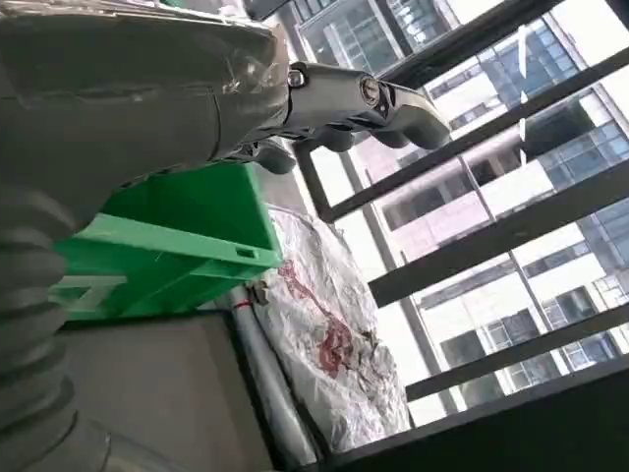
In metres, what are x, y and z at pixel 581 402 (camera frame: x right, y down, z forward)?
(0.145, 0.091, 0.222)

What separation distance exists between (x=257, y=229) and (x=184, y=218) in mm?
74

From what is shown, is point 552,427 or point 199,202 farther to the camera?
point 199,202

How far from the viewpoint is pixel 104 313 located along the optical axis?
27.2 centimetres

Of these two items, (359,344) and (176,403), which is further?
(359,344)

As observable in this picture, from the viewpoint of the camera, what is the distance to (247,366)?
0.363 metres

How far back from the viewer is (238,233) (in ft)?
1.157

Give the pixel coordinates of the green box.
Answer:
[188, 237]

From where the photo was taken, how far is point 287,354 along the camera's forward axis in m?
0.360

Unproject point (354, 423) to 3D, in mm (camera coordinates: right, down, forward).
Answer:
(34, 160, 360)

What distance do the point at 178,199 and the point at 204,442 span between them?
202mm

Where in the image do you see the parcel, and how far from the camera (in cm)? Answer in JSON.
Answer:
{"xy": [325, 335], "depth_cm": 40.2}

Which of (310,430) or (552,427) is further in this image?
(310,430)

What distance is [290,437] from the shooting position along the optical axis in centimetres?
33.1

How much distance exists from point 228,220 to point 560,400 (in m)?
0.267

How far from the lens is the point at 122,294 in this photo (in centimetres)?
27.8

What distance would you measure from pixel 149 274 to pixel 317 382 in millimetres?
166

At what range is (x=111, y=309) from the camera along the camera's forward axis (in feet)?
0.911

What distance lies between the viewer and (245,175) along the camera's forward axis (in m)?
0.361
